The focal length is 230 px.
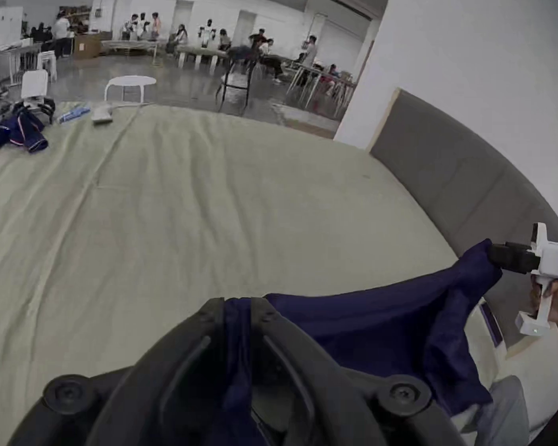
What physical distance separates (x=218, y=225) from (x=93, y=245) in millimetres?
211

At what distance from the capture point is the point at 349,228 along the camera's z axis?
523 mm

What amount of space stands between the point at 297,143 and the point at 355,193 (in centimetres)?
30.2

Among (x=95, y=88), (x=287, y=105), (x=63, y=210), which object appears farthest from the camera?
(x=287, y=105)

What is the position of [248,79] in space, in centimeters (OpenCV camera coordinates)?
(-34.0, -188.8, 254.9)

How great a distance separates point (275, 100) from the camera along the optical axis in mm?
3641

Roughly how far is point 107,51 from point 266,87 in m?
5.49

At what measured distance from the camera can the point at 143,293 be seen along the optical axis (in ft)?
0.81

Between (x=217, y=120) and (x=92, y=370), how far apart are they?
810 millimetres

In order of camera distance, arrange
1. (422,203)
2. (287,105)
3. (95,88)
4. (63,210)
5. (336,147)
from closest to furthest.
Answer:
(63,210) → (422,203) → (336,147) → (95,88) → (287,105)

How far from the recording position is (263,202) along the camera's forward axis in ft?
1.56

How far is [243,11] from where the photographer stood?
5248mm

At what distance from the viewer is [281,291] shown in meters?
0.34

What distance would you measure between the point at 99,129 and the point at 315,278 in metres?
0.68

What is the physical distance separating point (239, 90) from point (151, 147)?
8.791ft

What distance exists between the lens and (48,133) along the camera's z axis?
375 millimetres

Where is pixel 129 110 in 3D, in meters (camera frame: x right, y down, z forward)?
(-0.519, -0.404, 0.612)

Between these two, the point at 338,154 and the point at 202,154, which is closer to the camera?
the point at 202,154

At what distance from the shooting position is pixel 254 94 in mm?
3503

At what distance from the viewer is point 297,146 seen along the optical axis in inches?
31.08

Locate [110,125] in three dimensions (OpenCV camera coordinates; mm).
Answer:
(-495, -294, 499)

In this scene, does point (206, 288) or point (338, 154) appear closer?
point (206, 288)

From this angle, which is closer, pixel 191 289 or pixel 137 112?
pixel 191 289
